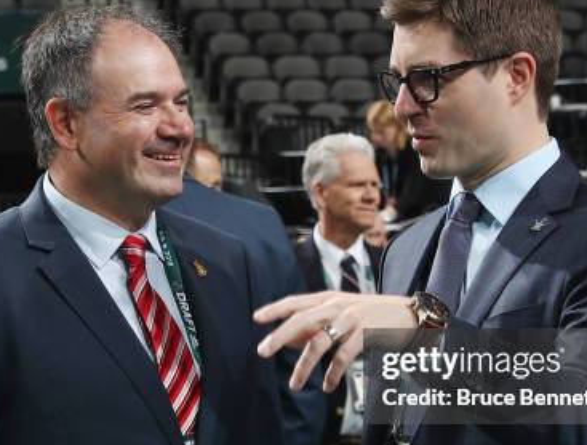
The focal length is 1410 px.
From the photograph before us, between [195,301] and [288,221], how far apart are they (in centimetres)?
868

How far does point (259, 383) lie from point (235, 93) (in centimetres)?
1044

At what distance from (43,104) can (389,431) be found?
74 centimetres

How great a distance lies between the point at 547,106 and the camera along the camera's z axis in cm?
204

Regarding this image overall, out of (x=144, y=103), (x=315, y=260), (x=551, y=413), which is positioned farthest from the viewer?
(x=315, y=260)

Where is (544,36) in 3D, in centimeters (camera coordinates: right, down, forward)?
(35, -26, 200)

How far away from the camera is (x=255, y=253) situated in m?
3.52

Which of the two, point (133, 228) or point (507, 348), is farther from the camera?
point (133, 228)

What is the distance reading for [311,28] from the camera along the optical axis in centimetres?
1351

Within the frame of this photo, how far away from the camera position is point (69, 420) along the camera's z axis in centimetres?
202

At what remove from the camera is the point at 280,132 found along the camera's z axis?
1145 centimetres

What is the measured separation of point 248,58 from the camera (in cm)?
1274

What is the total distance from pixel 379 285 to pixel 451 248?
0.31 metres

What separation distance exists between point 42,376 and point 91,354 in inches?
3.2

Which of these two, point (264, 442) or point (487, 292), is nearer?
point (487, 292)

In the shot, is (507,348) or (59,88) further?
(59,88)

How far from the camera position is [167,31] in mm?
2325

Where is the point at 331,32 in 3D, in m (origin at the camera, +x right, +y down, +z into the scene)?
(0.37, -1.81, 13.54)

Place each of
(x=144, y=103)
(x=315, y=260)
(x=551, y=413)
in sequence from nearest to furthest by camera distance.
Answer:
(x=551, y=413) → (x=144, y=103) → (x=315, y=260)

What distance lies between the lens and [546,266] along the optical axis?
1.90 meters

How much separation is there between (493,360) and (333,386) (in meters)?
0.23

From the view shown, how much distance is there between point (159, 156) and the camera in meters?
2.14

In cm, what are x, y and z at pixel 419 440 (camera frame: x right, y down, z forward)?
(17, 30, 193)
